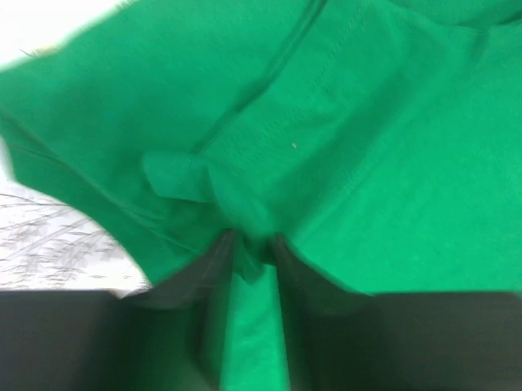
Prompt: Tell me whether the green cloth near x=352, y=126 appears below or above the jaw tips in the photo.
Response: above

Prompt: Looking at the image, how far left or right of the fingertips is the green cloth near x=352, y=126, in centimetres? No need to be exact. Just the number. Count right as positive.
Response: 5

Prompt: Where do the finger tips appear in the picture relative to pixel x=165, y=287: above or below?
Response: above

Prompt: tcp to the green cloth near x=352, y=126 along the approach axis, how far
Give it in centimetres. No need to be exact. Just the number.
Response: 5

